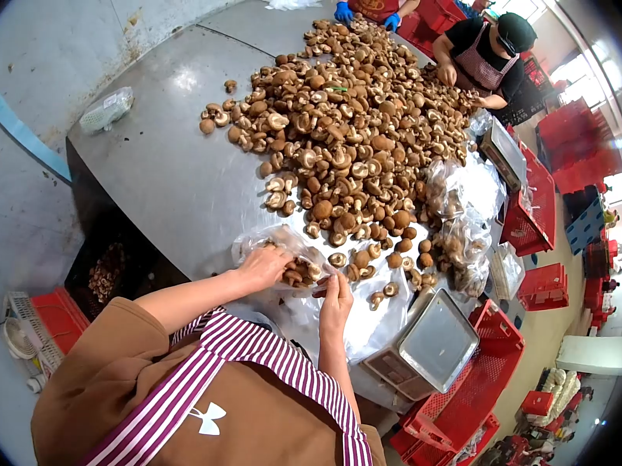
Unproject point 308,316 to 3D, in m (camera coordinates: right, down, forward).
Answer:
(-0.003, 0.218, 0.600)

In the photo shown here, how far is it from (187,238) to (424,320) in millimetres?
719

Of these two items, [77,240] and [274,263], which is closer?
[274,263]

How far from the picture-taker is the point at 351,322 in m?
0.641

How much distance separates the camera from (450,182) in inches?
26.19

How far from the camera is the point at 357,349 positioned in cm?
61.7

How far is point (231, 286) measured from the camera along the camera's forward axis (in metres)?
0.443

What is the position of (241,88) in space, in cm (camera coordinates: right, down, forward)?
(-23.4, -50.8, 69.6)

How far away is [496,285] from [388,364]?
1.827m

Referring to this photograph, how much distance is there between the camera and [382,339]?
622 millimetres

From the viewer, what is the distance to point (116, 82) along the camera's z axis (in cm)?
61.8

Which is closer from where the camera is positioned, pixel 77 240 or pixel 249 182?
pixel 249 182

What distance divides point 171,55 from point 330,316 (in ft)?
3.712

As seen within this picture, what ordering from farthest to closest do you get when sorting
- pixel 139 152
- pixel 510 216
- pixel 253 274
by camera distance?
1. pixel 510 216
2. pixel 139 152
3. pixel 253 274

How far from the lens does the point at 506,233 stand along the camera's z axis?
1.041 metres

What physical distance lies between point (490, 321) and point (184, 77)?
1614 mm

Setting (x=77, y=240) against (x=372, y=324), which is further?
(x=77, y=240)

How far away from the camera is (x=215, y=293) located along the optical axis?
416 millimetres

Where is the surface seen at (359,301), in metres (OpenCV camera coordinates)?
(0.142, 0.198, 0.663)

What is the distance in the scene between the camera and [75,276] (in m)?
0.908

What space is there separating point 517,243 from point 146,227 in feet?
6.132

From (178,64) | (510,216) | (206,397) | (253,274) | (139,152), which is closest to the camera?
(206,397)

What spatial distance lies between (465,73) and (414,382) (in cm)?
148.3
